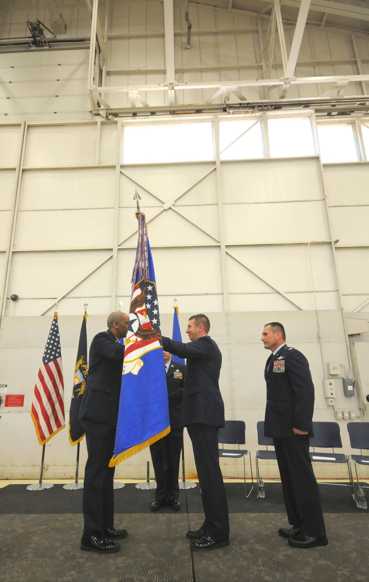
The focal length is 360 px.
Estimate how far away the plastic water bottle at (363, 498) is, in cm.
393.8
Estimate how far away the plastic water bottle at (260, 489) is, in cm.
445.7
